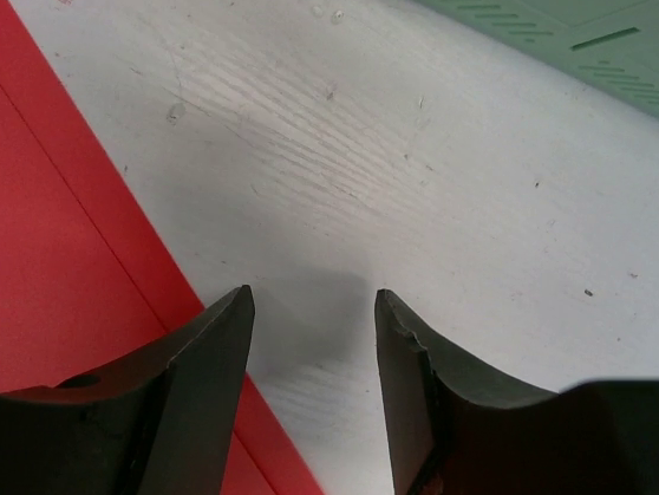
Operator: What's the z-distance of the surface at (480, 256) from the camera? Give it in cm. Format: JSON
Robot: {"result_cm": 16.6}
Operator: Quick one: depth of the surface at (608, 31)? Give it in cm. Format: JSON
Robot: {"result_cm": 12.3}
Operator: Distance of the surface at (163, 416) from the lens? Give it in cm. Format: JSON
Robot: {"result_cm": 7.3}
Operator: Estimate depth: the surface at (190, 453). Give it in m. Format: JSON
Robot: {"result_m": 0.088}
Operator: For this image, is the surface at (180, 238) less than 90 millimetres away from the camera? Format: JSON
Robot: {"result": false}
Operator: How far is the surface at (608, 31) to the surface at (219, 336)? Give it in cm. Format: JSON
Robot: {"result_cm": 13.0}
